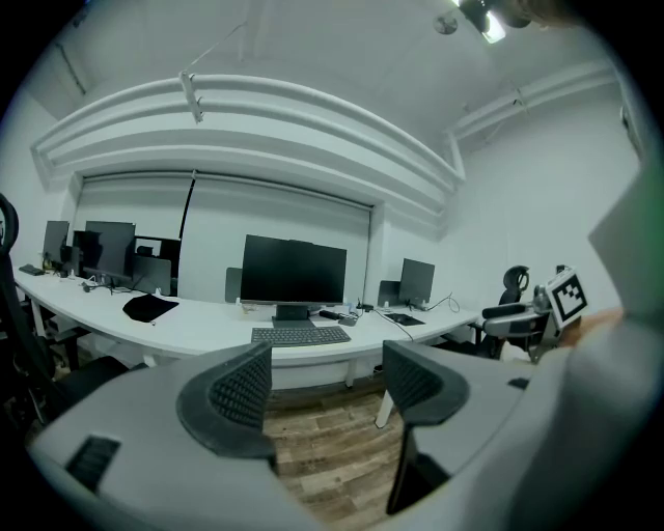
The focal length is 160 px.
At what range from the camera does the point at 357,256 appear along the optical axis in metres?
1.617

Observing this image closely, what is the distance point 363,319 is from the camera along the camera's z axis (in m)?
1.003

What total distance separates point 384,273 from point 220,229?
59.97 inches

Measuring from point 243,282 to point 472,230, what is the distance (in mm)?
2247

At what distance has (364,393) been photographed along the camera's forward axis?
117.1 cm

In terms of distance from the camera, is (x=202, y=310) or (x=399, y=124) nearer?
(x=202, y=310)

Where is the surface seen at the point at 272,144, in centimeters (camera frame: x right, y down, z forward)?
(-47.3, -97.0, 104.1)

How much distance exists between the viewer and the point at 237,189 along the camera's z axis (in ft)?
3.882

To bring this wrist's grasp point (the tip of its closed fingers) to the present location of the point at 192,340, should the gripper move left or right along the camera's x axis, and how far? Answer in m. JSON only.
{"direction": "left", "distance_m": 0.527}

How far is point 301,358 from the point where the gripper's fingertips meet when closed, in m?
0.527

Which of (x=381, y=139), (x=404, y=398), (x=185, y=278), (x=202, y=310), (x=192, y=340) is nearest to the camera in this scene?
(x=404, y=398)

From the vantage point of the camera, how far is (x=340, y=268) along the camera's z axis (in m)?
0.887

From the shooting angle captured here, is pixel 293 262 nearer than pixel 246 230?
Yes

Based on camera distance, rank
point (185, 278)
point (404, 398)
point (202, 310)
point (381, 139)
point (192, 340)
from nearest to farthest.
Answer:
point (404, 398), point (192, 340), point (202, 310), point (185, 278), point (381, 139)

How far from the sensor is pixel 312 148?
110.9 centimetres

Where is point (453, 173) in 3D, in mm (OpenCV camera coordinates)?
(1128, -838, 1103)

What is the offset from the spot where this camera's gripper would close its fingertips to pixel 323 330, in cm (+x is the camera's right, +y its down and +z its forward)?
(-4.5, 25.9, 60.1)

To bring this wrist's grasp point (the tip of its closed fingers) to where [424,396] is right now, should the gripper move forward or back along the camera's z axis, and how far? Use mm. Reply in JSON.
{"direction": "back", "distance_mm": 62}

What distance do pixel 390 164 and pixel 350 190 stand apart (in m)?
0.541

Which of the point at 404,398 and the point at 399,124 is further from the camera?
the point at 399,124

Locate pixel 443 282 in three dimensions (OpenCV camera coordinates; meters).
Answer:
(1.438, 0.231, 1.752)

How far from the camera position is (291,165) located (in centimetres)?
113.9

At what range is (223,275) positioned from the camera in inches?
45.72

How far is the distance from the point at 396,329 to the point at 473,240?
5.030ft

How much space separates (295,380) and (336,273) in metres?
1.043

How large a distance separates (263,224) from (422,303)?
1.825 metres

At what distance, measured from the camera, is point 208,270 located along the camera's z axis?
111.1 centimetres
